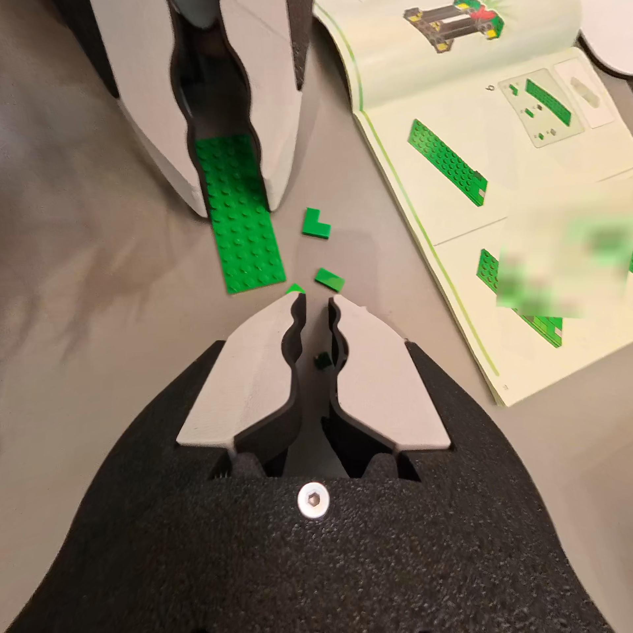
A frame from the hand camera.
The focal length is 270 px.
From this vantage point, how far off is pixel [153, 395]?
0.135 metres

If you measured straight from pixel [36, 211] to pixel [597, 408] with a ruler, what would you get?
0.333 metres

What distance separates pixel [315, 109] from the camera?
0.171 metres

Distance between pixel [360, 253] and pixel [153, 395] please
0.136 metres

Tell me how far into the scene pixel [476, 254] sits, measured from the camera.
0.159 metres

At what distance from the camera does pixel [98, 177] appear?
0.154 metres

